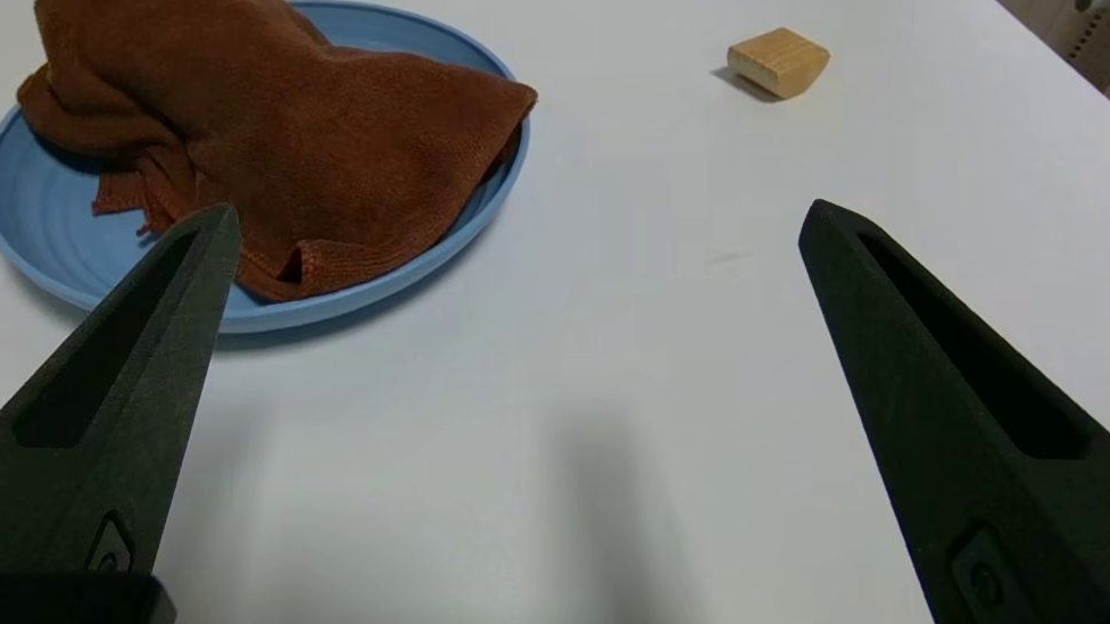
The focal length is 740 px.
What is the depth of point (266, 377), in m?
0.23
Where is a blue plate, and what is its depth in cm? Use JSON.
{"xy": [39, 206], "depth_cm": 26.7}
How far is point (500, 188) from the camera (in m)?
0.25
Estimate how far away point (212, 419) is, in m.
0.22
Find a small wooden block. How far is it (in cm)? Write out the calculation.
Location: (778, 60)
Endpoints: (742, 41), (815, 81)
Apparent span = √((815 - 742)² + (81 - 41)²) = 83 px
Actual span ≈ 3.7 cm
Distance from the camera = focal length × actual span / apparent span = 740 × 3.7 / 83 = 33.0 cm
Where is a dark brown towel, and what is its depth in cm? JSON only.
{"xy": [265, 110], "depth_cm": 23.9}
